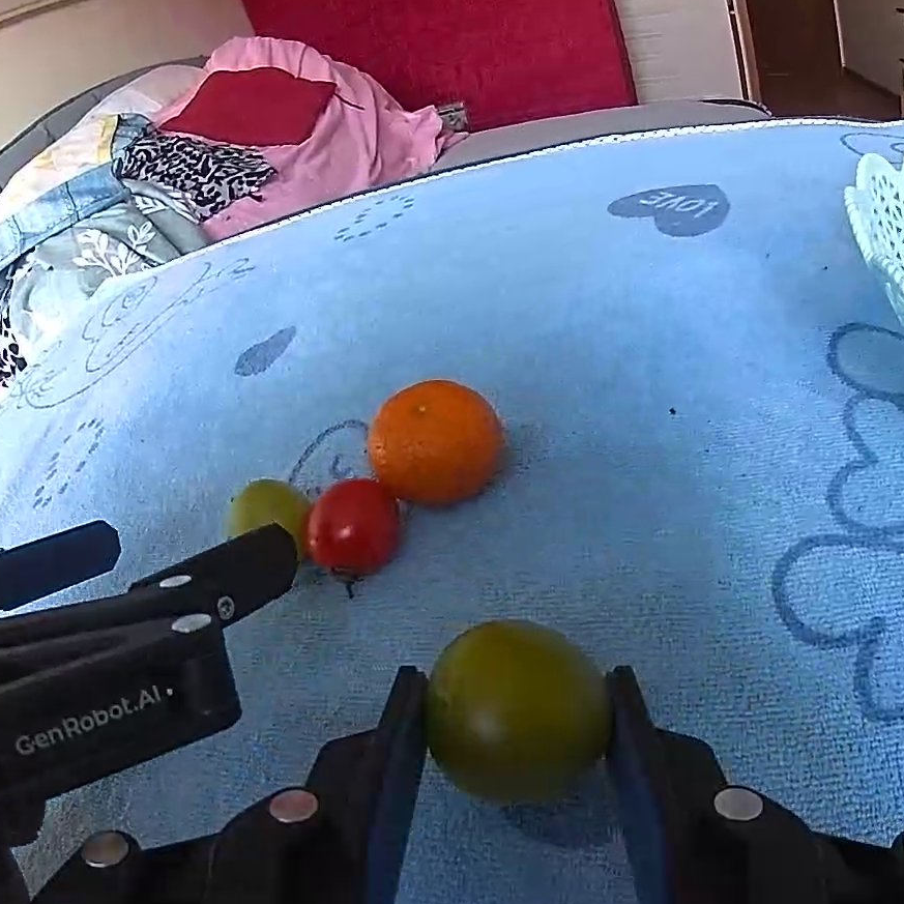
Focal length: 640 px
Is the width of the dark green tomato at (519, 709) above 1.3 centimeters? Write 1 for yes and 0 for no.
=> 1
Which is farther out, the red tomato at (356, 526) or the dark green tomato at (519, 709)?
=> the red tomato
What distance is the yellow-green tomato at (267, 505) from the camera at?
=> 18.0 centimeters
